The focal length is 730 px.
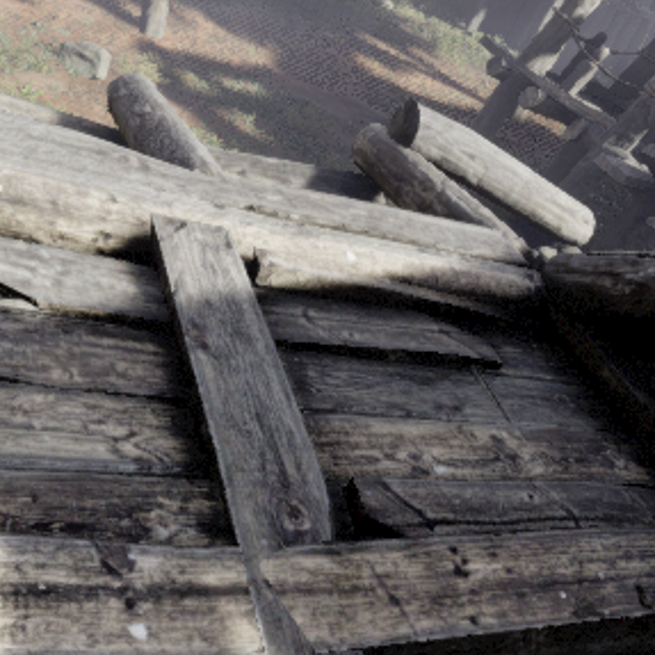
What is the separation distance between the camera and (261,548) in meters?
2.21

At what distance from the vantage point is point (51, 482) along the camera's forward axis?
2.21 meters

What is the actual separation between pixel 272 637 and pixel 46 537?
2.28 ft

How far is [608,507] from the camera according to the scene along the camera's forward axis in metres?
3.25

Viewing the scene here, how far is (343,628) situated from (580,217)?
250 inches

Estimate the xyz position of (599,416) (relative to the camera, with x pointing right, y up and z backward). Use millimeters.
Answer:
(1469, -514, -4040)

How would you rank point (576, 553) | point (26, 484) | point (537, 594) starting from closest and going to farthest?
1. point (26, 484)
2. point (537, 594)
3. point (576, 553)

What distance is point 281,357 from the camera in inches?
129

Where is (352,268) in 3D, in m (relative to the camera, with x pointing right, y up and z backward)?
(0.12, 0.28, -3.95)

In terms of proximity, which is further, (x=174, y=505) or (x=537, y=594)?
(x=537, y=594)

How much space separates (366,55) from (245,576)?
20.4m

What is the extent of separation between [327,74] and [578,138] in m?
8.87

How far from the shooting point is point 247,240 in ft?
12.0

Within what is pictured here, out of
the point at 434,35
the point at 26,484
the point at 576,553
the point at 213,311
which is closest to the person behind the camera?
the point at 26,484

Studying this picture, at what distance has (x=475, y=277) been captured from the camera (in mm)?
4359

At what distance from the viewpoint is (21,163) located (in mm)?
3273

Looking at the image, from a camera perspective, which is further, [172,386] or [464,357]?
[464,357]

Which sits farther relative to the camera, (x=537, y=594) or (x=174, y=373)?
(x=174, y=373)

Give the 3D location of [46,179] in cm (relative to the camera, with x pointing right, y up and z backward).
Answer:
(-125, 63, -329)

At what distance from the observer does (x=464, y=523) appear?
2772mm

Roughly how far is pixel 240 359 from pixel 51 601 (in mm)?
1327

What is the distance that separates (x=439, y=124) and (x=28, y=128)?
3.74 meters

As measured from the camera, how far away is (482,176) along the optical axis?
268 inches
